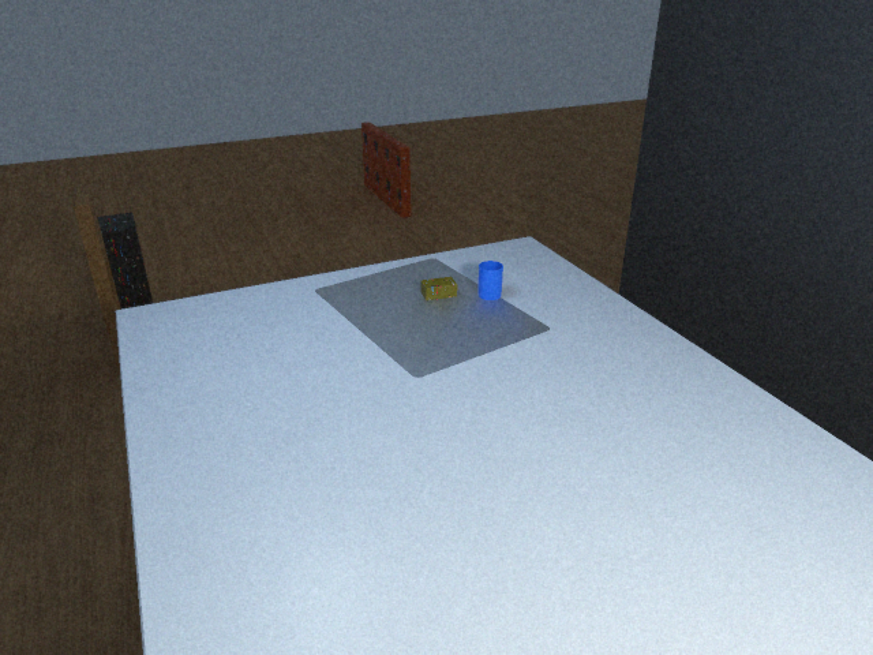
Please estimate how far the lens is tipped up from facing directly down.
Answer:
61 degrees
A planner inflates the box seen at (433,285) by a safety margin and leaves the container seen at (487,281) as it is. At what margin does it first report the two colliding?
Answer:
3.4 centimeters
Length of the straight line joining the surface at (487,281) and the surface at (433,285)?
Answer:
8.6 centimeters
